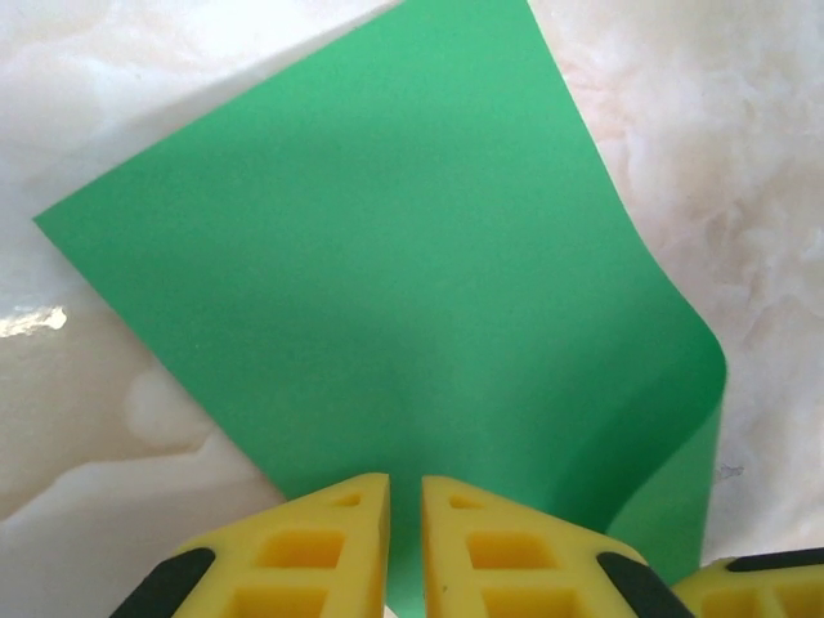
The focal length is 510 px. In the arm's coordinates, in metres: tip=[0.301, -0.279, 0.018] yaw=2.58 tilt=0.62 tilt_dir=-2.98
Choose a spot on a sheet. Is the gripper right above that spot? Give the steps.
Sheet: at (386, 283)
Spot straight below the gripper: (400, 491)
Error right in the image ≈ -0.003 m
Error up in the image ≈ 0.039 m
Image right, in the arm's axes = (cos(yaw), sin(yaw)) = (cos(2.58), sin(2.58)) = (-0.846, 0.533)
Image up, in the arm's axes = (-sin(yaw), cos(yaw)) = (-0.533, -0.846)
Move = error right × image right + error up × image up = -0.003 × (-0.846, 0.533) + 0.039 × (-0.533, -0.846) = (-0.018, -0.035) m
Target = tip + move = (0.301, -0.279) + (-0.018, -0.035) = (0.283, -0.314) m
Length of the move = √((-0.018)² + (-0.035)²) = 0.039 m
Lined up (within 0.02 m)? 0.039 ≥ 0.02, so no
